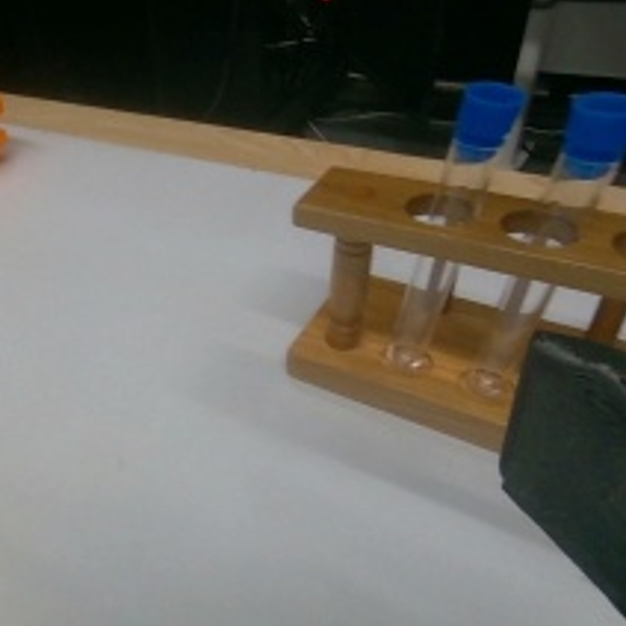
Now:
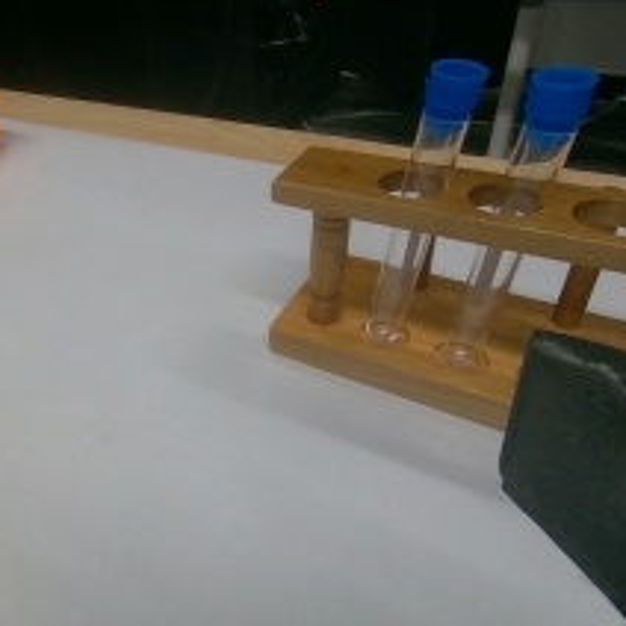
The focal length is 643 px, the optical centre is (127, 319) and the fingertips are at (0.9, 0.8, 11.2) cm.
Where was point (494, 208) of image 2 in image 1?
[527, 235]
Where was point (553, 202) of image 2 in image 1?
[592, 232]
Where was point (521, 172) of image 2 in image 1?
[557, 199]
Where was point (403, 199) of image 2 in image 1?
[430, 225]
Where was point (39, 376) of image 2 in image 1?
[46, 396]
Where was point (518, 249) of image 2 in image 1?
[553, 281]
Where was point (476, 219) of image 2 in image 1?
[509, 250]
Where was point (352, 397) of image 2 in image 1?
[373, 425]
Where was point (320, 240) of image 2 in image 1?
[342, 264]
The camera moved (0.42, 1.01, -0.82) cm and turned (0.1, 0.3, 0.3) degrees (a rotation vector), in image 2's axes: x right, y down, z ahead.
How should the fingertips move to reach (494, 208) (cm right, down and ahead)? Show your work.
Match in image 1: (527, 235)
Lens distortion: small
Without the rotation = (527, 235) rotated by (-0.1, -0.3, -0.3) degrees = (522, 234)
Shift in x = 522 - 494 = 28 px
Pixels from centre = 522 - 127 = 395 px
Depth = (focal length * move right - pixels from centre * move ahead) / shift = (643 * 0.42 - 395 * (-0.82)) / 28 = (270.06 - (-323.9)) / 28 = 593.96 / 28 = 21.2 cm
Right of the camera = (x - centre x) * depth / focal length = (494 - 127) * 21.2 / 643 = 12.1 cm
Down from the camera = (y - centre y) * depth / focal length = (208 - 319) * 21.2 / 643 = -3.7 cm
From the fingertips = (right, down, depth) - fingertips = (12.1, -3.7, 21.2) - (0.9, 0.8, 11.2) = (11.2, -4.5, 10.0) cm
Between the fingers? no
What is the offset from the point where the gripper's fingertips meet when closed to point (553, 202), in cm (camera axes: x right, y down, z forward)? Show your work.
Match in image 1: (592, 232)
Lens distortion: small
Without the rotation = (592, 232) rotated by (-0.1, -0.3, -0.3) degrees = (586, 231)
Shift in x = 586 - 553 = 33 px
Pixels from centre = 586 - 127 = 459 px
Depth = (focal length * move right - pixels from centre * move ahead) / shift = (643 * 0.42 - 459 * (-0.82)) / 33 = (270.06 - (-376.38)) / 33 = 646.44 / 33 = 19.6 cm
Right of the camera: about 13.2 cm
Down from the camera: about -3.6 cm
From the fingertips = (right, down, depth) - fingertips = (13.2, -3.6, 19.6) - (0.9, 0.8, 11.2) = (12.3, -4.4, 8.4) cm
Between the fingers? no
